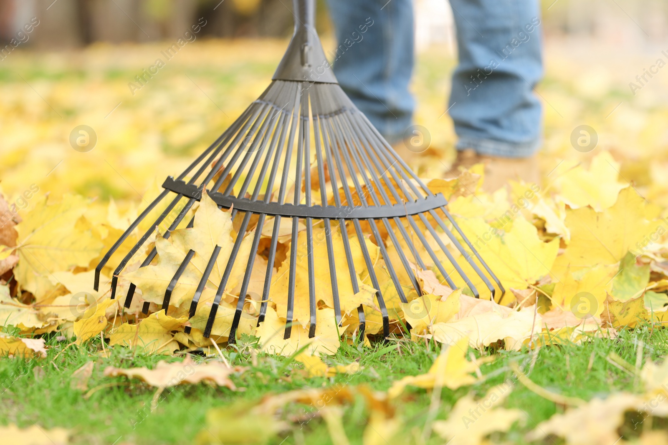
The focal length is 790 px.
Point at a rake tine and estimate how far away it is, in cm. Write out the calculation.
Position in the image: (309, 221)
Endpoints: (304, 83), (312, 337)
Apparent size = sqrt((312 - 304)^2 + (337 - 83)^2) = 254 px
Real size: about 25.3 cm
Distance from the camera = focal length * real size / apparent size = 790 * 25.3 / 254 = 78.7 cm
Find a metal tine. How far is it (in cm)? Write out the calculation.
Position in the image: (260, 220)
Endpoints: (232, 342), (282, 86)
Apparent size = sqrt((282 - 232)^2 + (342 - 86)^2) = 261 px
Real size: about 25.2 cm
Distance from the camera = focal length * real size / apparent size = 790 * 25.2 / 261 = 76.3 cm
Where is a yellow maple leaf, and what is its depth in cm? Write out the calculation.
Position in the image: (202, 247)
Endpoints: (142, 293), (232, 228)
Apparent size = sqrt((232 - 142)^2 + (293 - 228)^2) = 111 px
Real size: about 10.6 cm
Distance from the camera = focal length * real size / apparent size = 790 * 10.6 / 111 = 75.4 cm
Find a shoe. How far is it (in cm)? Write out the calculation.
Position in the image: (497, 169)
Endpoints: (452, 163), (540, 174)
Apparent size = sqrt((540 - 452)^2 + (174 - 163)^2) = 89 px
Real size: about 12.9 cm
Distance from the camera = focal length * real size / apparent size = 790 * 12.9 / 89 = 114.5 cm
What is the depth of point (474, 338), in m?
0.731
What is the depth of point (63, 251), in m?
0.865
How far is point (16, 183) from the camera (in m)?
1.283
